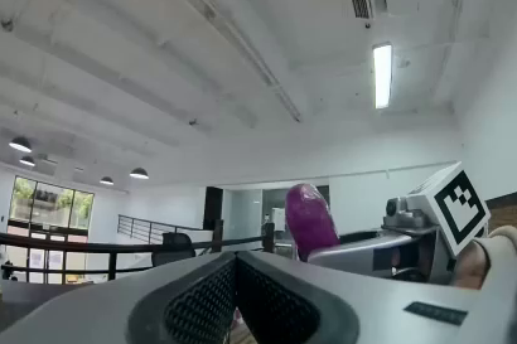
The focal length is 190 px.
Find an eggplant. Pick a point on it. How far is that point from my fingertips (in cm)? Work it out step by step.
Where the fingertips would meet: pixel (246, 241), depth: about 11.0 cm
Eggplant: pixel (310, 219), depth: about 18.5 cm
Ahead = object depth - fingertip depth = 18.5 - 11.0 = 7.5 cm
Right of the fingertips: about 7.3 cm
Down from the fingertips: about 1.5 cm
Straight-line distance = sqrt(ahead^2 + right^2 + down^2) = sqrt(7.5^2 + 7.3^2 + 1.5^2) = 10.6 cm
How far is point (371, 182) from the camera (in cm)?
293.9
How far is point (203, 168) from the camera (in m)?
5.555
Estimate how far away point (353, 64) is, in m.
2.527
